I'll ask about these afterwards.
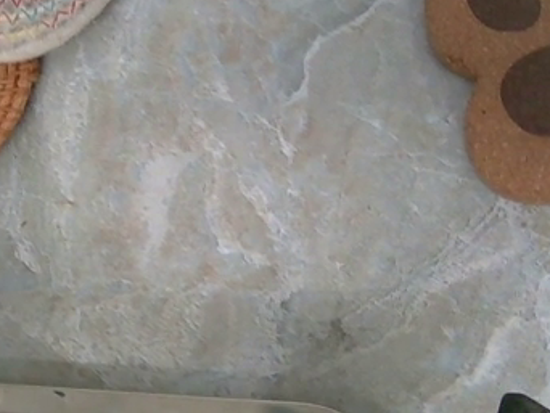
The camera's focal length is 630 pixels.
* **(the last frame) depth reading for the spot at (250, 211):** 22.5 cm
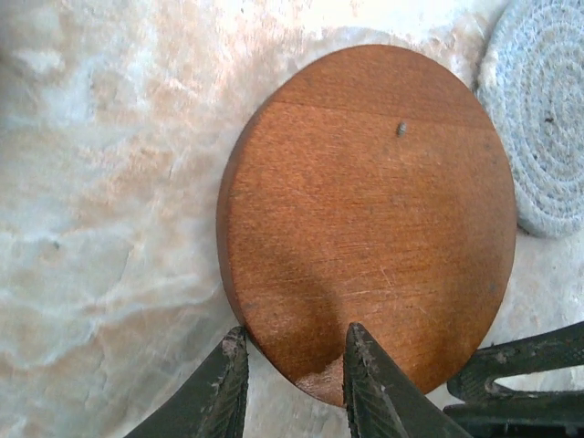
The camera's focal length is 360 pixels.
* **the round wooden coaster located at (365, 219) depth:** 10.1 cm
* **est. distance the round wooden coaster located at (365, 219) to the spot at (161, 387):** 6.9 cm
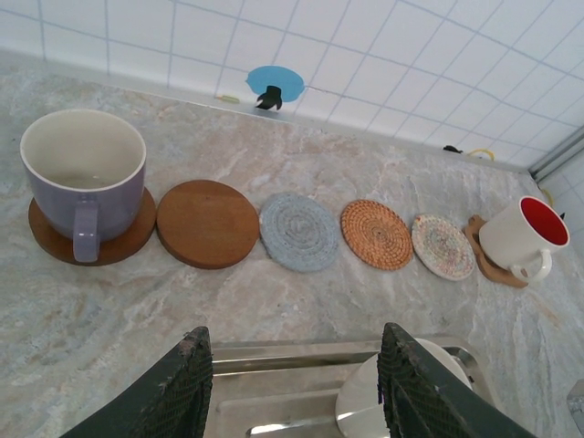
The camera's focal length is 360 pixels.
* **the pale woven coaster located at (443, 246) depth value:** 50.3 cm
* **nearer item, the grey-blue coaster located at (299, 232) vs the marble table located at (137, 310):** The marble table
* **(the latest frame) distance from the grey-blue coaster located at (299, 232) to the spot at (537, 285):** 39.6 cm
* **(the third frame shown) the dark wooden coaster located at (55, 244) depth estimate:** 31.4 cm
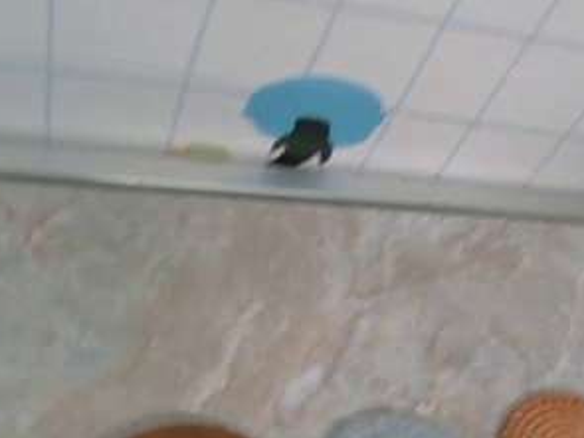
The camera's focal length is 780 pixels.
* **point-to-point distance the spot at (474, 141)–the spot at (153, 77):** 22.2 cm
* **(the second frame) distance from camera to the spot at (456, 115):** 11.7 cm
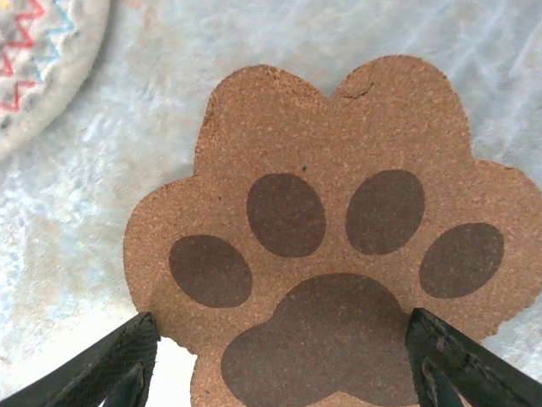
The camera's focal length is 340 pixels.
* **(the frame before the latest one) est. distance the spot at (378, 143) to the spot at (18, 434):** 29.0 cm
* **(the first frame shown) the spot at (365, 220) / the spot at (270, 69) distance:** 6.5 cm
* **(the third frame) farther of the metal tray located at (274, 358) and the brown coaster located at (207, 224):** The brown coaster
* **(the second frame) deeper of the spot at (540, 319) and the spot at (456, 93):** The spot at (540, 319)
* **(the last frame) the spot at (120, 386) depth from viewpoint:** 8.1 cm
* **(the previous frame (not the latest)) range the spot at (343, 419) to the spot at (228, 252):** 11.6 cm
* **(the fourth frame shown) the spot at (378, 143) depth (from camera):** 53.1 cm
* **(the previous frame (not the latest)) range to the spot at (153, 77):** 46.2 cm
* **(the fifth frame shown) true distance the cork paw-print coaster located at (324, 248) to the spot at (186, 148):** 4.8 cm
